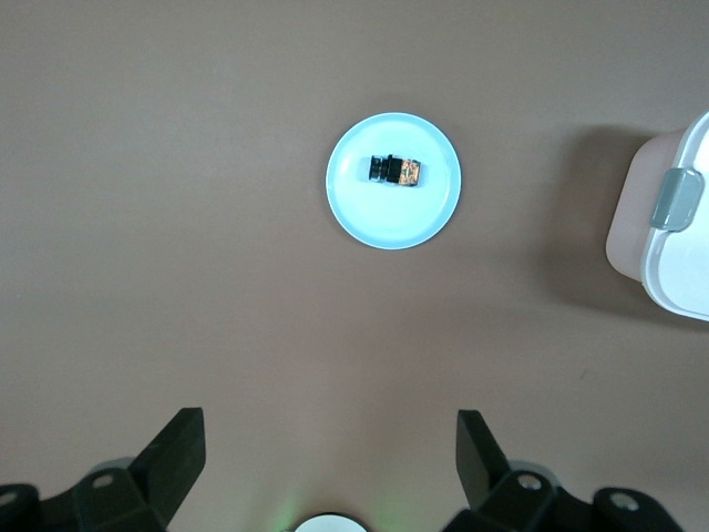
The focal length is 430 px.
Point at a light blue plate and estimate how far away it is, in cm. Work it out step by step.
Location: (384, 215)
Edges: (393, 113), (393, 248)
Size in the image = 248 − 113 = 135 px
True size ≈ 18.5 cm
Depth = focal length × true size / size in the image = 430 × 18.5 / 135 = 58.9 cm
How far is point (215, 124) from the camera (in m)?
0.606
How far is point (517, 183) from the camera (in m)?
0.606
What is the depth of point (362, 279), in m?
0.641
